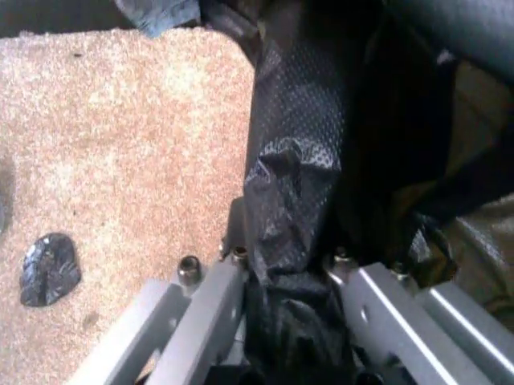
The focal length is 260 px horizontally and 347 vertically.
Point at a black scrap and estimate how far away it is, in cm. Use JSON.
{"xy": [50, 269], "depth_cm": 29.2}
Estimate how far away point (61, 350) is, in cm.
28.0
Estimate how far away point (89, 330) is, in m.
0.284
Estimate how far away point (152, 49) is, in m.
0.340
